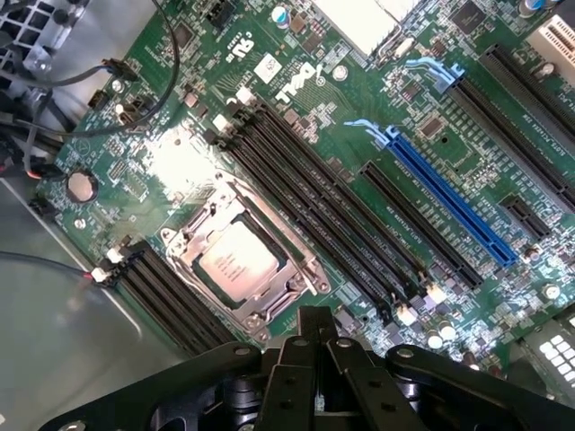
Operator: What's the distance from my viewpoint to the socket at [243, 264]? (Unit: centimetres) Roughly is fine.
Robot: About 22 cm from the camera.
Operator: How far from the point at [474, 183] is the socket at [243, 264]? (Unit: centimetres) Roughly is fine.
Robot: Just about 14 cm.
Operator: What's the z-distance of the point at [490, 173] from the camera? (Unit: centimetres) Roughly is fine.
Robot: Somewhere near 19 cm.
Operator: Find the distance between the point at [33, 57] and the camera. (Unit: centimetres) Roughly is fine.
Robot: It's roughly 25 cm from the lens.
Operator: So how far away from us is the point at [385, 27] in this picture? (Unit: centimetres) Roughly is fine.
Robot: Close to 18 cm.
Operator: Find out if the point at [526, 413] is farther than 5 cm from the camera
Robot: Yes.
